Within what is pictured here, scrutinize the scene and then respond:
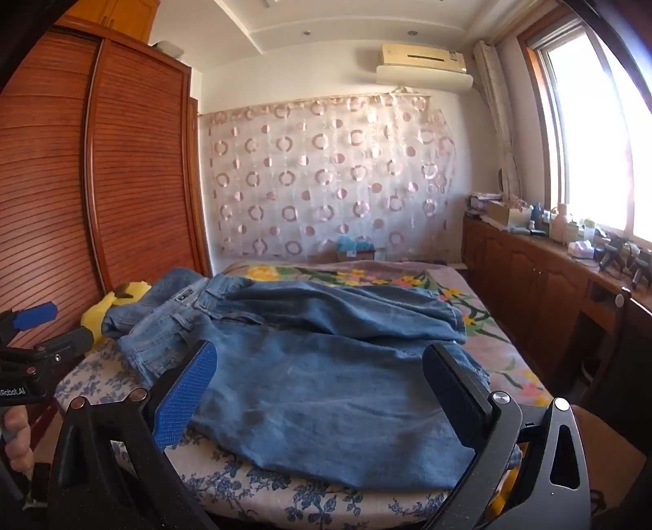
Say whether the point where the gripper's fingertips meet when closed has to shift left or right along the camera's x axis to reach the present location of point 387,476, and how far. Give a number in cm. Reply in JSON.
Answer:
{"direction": "right", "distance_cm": 5.9}

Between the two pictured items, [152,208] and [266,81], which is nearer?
[152,208]

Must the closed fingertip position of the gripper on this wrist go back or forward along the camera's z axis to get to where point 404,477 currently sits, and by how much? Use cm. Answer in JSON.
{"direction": "forward", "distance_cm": 2.1}

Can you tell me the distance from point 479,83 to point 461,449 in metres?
2.696

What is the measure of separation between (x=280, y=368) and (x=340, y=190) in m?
1.968

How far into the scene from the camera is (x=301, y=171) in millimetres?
2064

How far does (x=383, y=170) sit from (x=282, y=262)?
1236 mm

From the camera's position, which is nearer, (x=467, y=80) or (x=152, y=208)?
(x=152, y=208)

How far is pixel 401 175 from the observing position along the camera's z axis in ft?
6.431

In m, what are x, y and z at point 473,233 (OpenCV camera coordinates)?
(1.314, -0.313, 1.830)

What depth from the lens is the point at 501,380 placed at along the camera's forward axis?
1.725 ft

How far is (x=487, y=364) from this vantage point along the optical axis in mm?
606

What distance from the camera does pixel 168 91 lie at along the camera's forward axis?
3.042ft

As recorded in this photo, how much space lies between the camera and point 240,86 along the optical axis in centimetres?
187.8

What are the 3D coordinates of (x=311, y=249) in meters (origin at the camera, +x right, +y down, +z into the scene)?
(-0.061, -0.190, 2.274)

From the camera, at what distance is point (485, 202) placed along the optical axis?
166.9cm

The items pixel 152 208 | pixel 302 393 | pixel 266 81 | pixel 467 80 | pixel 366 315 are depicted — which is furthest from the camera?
pixel 266 81

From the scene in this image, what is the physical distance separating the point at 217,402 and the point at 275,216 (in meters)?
2.088

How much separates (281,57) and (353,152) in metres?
1.250

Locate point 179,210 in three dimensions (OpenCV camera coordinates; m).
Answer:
(-0.778, -0.336, 1.225)

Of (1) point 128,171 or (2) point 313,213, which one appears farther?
(2) point 313,213

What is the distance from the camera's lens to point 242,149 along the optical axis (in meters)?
2.050

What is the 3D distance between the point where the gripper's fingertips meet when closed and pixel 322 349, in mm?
239

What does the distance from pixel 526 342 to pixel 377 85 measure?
2.290 metres

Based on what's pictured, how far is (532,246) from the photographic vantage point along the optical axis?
104.7 cm

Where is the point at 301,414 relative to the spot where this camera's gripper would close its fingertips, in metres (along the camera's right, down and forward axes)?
(-0.019, 0.118, 0.108)

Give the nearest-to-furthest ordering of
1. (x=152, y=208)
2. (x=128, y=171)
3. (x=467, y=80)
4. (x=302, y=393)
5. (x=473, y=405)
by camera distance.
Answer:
(x=473, y=405) < (x=302, y=393) < (x=128, y=171) < (x=152, y=208) < (x=467, y=80)
